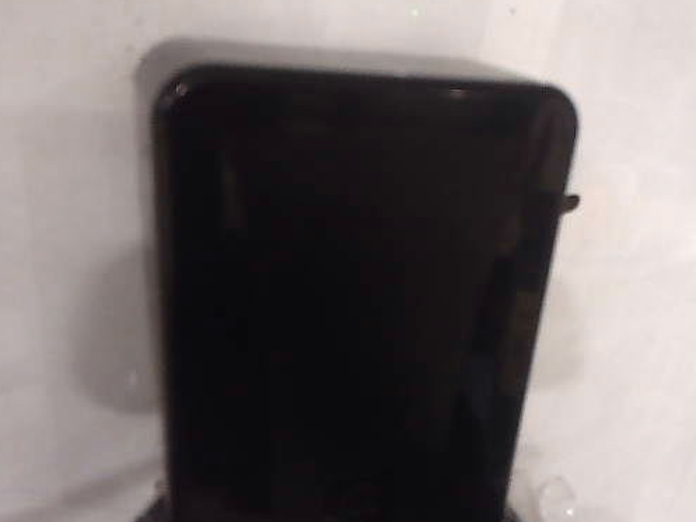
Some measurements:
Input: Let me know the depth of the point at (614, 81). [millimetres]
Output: About 103 millimetres
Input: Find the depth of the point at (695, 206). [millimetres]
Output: About 117 millimetres
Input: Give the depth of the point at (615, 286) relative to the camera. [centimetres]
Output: About 12.1 centimetres
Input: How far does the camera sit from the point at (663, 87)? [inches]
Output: About 4.2 inches
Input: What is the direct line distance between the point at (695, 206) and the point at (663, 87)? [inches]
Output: About 1.0 inches
